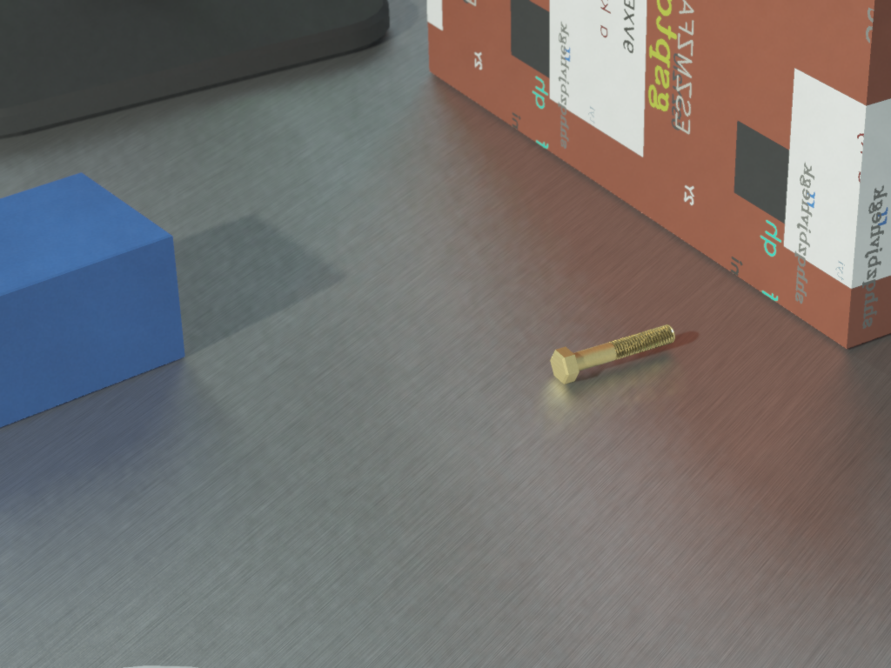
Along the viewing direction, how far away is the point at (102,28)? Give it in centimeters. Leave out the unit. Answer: 72.1
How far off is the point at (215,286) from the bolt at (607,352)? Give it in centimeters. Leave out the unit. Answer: 11.5
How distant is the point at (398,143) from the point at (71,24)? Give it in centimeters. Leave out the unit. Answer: 13.7
